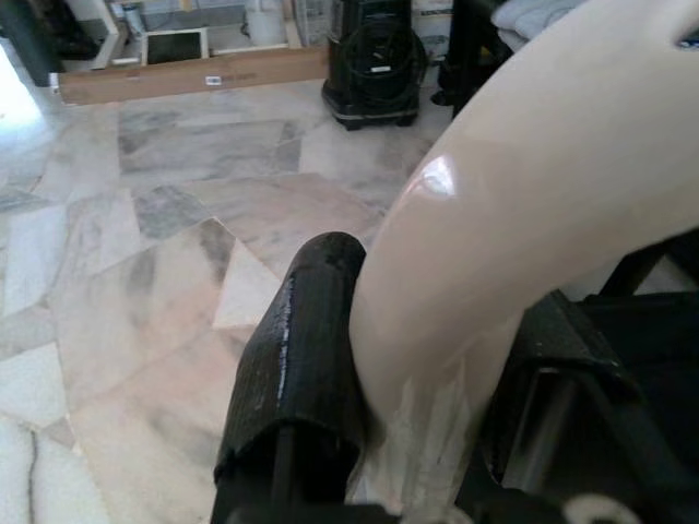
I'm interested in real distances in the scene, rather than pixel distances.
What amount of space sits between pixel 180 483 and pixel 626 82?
0.84 meters

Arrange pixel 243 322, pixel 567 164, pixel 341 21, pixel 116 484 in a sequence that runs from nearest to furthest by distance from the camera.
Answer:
pixel 567 164 → pixel 116 484 → pixel 243 322 → pixel 341 21

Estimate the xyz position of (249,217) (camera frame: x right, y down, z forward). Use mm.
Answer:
(-267, -98, 1150)

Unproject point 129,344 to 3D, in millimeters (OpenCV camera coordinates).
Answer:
(-458, 184, 901)

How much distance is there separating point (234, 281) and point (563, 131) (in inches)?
38.93

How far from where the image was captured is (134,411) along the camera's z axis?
31.92 inches

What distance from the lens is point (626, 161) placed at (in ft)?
0.21

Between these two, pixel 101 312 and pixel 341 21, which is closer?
pixel 101 312

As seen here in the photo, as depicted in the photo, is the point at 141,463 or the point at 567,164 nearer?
the point at 567,164

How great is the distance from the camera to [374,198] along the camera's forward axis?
3.883 feet

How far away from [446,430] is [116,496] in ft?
2.77

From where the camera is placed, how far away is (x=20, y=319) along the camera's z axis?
0.95 m

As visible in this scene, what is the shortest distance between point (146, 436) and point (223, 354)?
19.3 cm

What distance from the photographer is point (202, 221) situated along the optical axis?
114.5cm

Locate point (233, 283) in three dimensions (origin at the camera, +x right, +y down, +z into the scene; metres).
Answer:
(-0.271, 0.064, 1.002)

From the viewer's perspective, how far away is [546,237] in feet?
0.25

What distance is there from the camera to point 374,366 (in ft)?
0.22

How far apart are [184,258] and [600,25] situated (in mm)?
1088

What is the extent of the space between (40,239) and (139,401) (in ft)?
1.91

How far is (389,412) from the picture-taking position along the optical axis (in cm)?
6.8

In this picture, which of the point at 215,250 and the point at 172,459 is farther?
the point at 215,250

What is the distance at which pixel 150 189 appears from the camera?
4.073 feet

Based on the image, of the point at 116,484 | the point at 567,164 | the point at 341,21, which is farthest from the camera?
the point at 341,21
